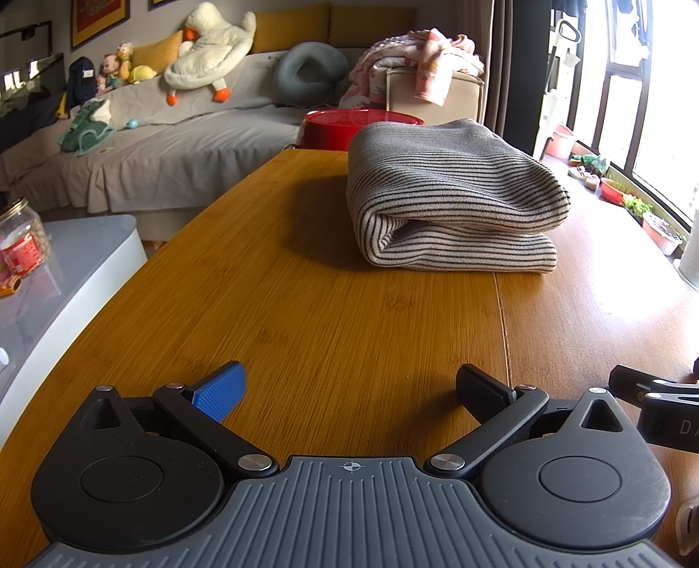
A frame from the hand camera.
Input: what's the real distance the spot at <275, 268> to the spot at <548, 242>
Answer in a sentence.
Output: The segment joining the spot at <275, 268> and the spot at <548, 242> has a length of 20.6 cm.
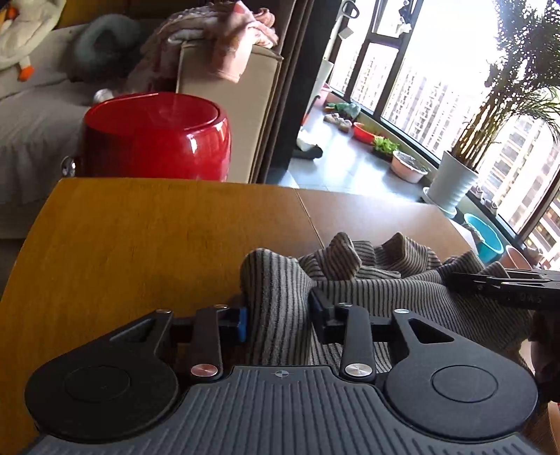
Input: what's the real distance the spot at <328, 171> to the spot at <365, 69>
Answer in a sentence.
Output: The segment joining the spot at <328, 171> and the spot at <365, 69> has a length of 213.1 cm.
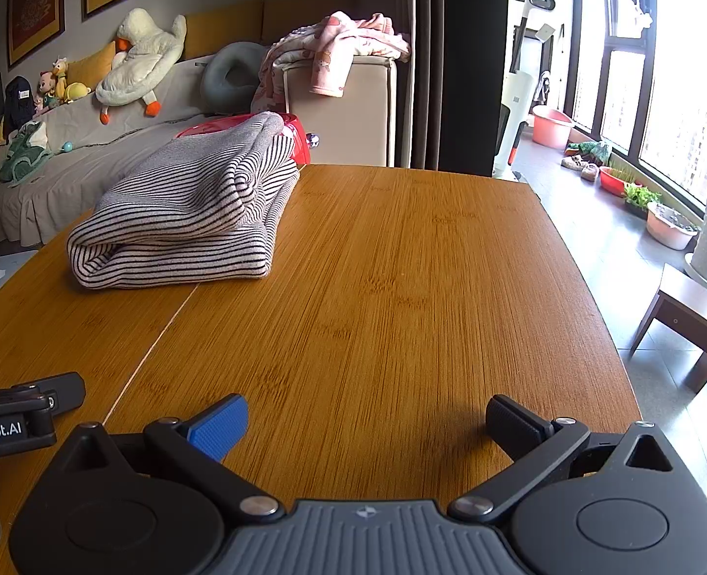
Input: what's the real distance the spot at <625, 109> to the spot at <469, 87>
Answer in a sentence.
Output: The segment joining the spot at <625, 109> and the spot at <469, 87> has a length of 224.1 cm.
